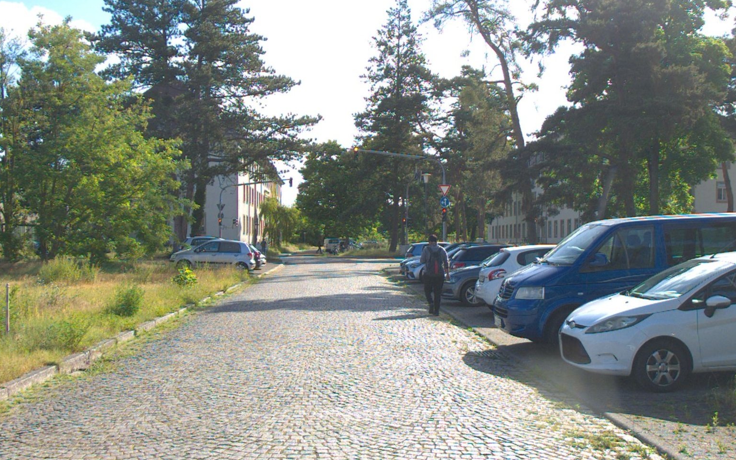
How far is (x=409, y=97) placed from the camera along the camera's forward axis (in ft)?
248

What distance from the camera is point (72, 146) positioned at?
3050 centimetres

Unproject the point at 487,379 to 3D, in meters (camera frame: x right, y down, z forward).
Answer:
(1.41, 1.69, 9.12)

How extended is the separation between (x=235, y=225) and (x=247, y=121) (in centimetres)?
2303

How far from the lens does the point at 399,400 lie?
7790 mm

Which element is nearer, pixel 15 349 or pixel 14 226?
pixel 15 349

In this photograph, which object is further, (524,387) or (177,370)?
(177,370)

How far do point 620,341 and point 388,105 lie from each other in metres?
67.2

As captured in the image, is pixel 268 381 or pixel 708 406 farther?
pixel 268 381

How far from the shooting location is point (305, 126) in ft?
180

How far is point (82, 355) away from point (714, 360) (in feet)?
26.2

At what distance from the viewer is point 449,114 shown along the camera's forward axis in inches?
2891

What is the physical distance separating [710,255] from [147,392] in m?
6.89

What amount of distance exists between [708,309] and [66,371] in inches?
302

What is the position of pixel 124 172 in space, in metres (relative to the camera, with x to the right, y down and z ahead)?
(-9.71, -2.17, 30.61)

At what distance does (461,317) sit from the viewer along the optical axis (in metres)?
16.5

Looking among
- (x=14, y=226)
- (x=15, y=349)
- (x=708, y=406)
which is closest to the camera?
(x=708, y=406)

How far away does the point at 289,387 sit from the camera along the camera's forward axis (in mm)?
8159

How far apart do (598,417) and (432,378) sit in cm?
210

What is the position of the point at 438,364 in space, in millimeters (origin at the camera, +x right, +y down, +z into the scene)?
(932, 1703, 10256)

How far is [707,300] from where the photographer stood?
28.8ft

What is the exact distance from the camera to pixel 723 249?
31.4ft

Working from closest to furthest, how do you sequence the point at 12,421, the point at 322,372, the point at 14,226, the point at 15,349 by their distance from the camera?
the point at 12,421, the point at 322,372, the point at 15,349, the point at 14,226
